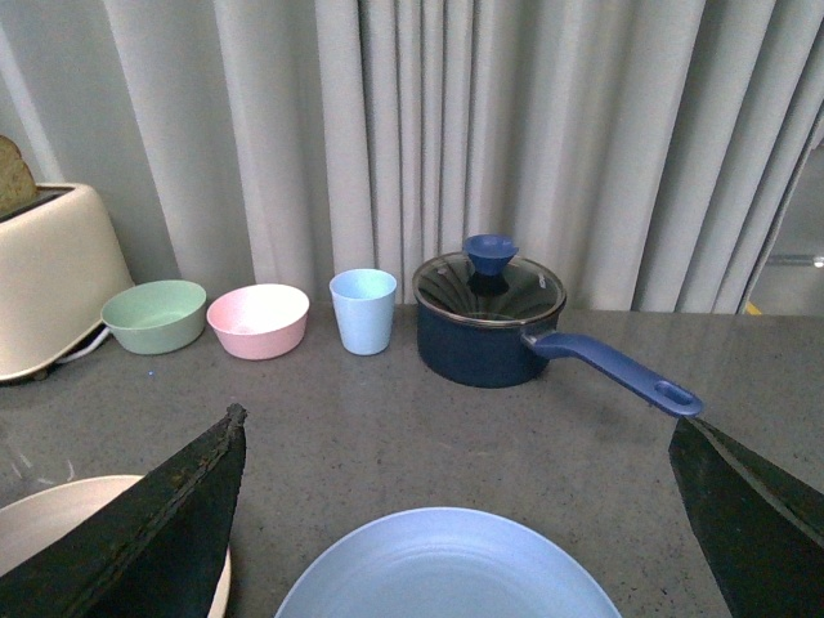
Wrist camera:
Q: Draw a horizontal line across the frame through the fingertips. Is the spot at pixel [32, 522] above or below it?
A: Below
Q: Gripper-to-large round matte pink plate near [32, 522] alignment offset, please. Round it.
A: Left: 29 centimetres, down: 25 centimetres
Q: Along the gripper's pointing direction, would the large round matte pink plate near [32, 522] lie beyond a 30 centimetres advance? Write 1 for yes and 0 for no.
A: 0
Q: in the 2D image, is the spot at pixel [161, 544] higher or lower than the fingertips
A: Lower
